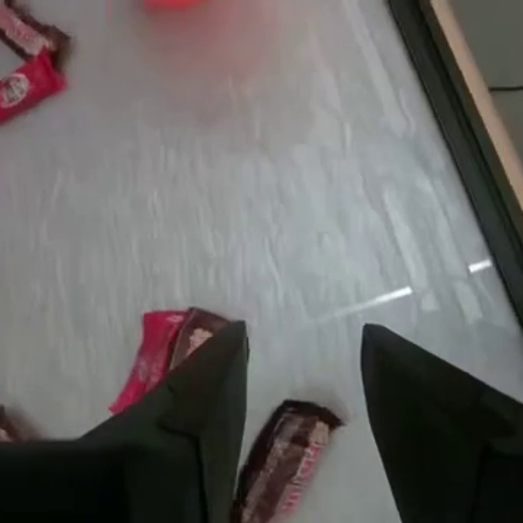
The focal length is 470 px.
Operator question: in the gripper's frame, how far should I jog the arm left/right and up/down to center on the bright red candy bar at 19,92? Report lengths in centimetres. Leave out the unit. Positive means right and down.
(-21.8, -5.2)

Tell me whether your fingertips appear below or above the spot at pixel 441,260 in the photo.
below

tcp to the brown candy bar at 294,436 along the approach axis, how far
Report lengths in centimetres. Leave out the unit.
11.8

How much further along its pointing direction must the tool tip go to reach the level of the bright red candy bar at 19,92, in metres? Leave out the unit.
0.331

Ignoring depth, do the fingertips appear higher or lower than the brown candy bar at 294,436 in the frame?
higher

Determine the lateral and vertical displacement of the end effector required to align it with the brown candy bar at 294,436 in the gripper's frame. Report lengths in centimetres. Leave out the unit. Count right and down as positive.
(0.8, 12.9)

